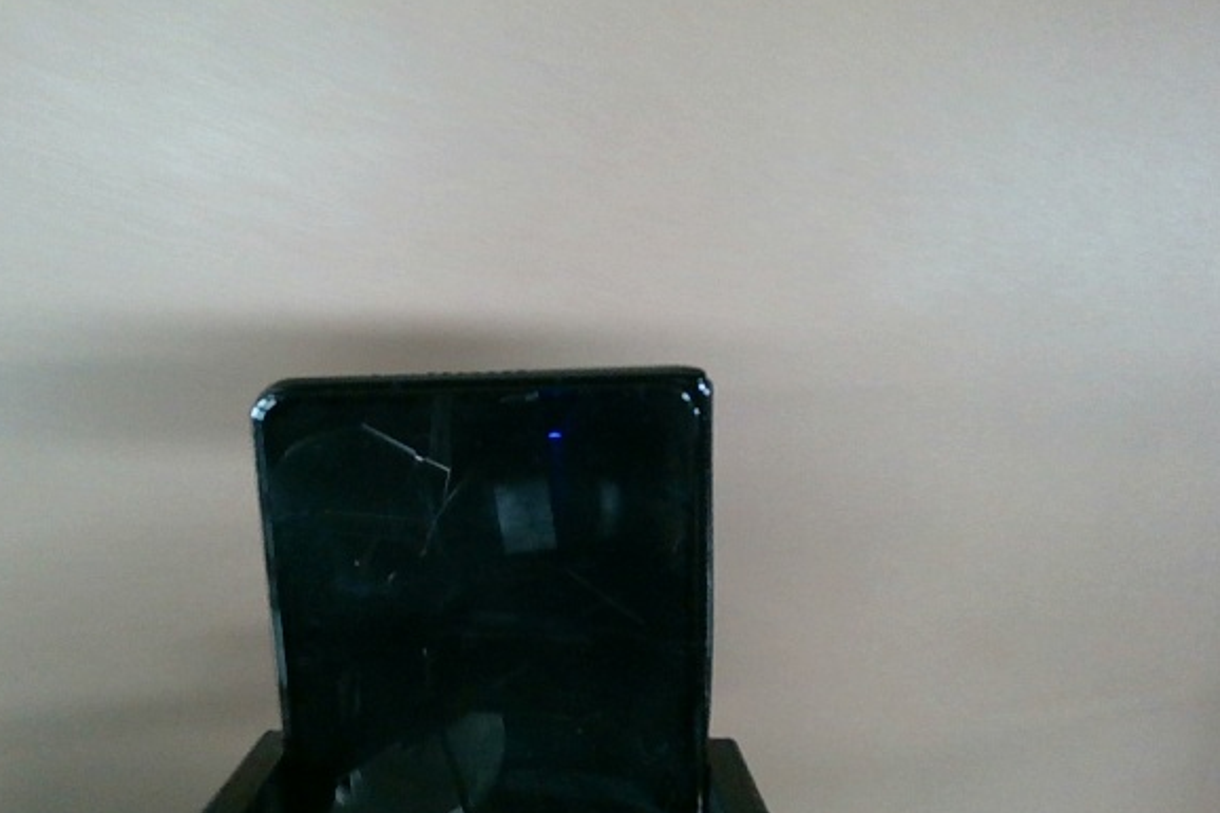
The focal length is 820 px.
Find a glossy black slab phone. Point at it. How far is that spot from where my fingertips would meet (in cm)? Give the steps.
Where the fingertips would meet: pixel (499, 766), depth: about 16.4 cm
Glossy black slab phone: pixel (486, 541), depth: about 12.7 cm
Ahead = object depth - fingertip depth = 12.7 - 16.4 = -3.7 cm
Right of the fingertips: about 0.0 cm
Down from the fingertips: about -4.9 cm
Total distance = sqrt(ahead^2 + right^2 + down^2) = sqrt((-3.7)^2 + 0.0^2 + (-4.9)^2) = 6.1 cm
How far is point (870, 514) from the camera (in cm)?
27.1
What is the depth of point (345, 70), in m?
0.20
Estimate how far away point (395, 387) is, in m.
0.12
